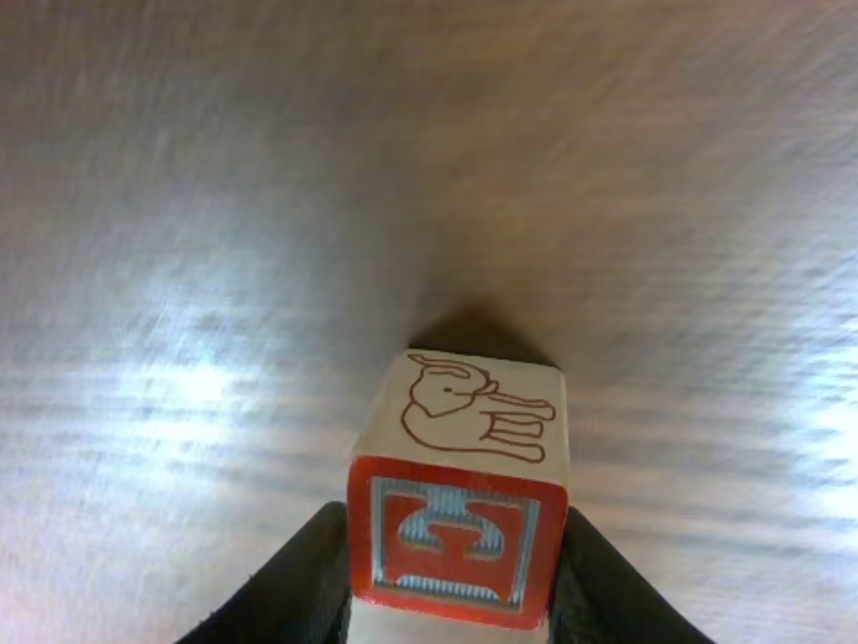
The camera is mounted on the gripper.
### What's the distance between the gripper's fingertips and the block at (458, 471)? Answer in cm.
2.3 cm

